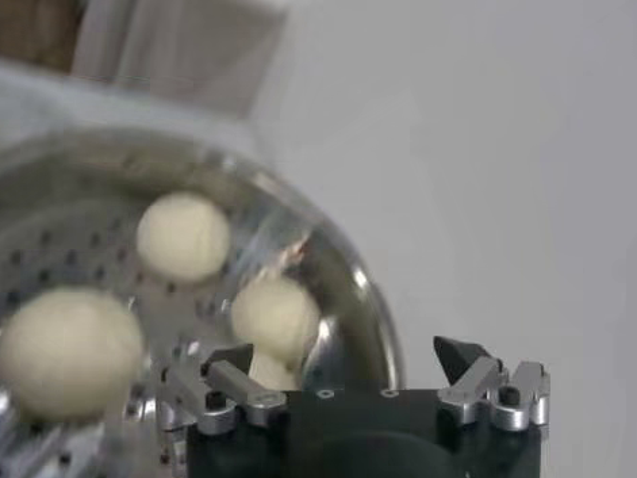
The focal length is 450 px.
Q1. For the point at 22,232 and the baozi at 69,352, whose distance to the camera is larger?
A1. point at 22,232

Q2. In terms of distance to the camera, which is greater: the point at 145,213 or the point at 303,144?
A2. point at 303,144

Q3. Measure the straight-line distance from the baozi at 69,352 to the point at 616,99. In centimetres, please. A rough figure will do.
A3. 48

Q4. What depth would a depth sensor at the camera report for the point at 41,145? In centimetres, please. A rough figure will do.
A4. 30

